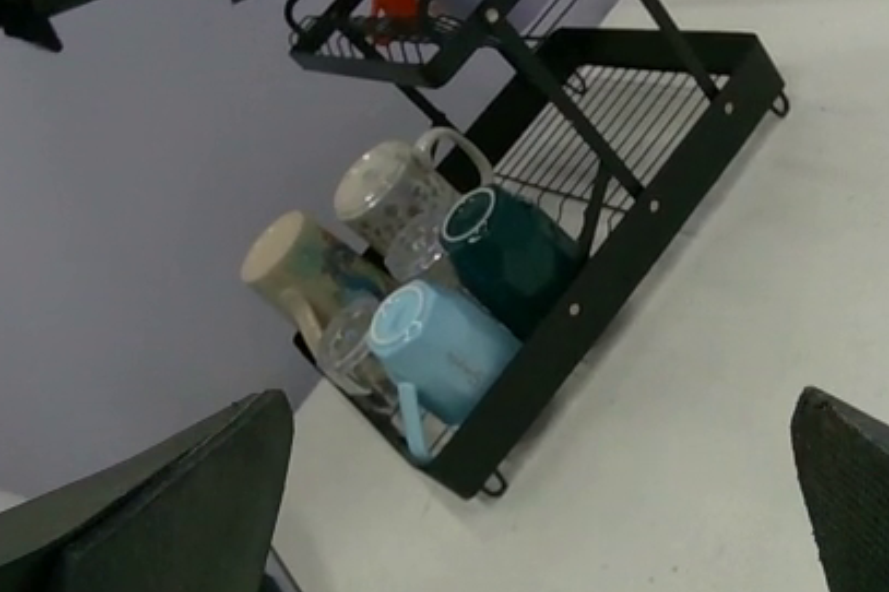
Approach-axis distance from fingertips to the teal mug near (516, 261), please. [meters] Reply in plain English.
The forward distance from the fingertips along the gripper's axis to the teal mug near (516, 261) is 0.297 meters.

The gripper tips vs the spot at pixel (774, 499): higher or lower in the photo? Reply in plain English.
In the photo, the gripper tips appear higher than the spot at pixel (774, 499).

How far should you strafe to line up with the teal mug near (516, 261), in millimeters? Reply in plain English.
Measured sideways from the fingers, the position of the teal mug near (516, 261) is 19 millimeters to the left.

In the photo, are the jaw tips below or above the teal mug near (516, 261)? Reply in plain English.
The jaw tips appear below the teal mug near (516, 261) in the photo.

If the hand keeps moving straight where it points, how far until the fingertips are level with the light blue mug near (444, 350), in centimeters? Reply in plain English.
In the pointing direction, the distance still to close between the jaws and the light blue mug near (444, 350) is 23.9 centimeters.

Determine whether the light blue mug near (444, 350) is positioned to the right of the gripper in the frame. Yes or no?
No

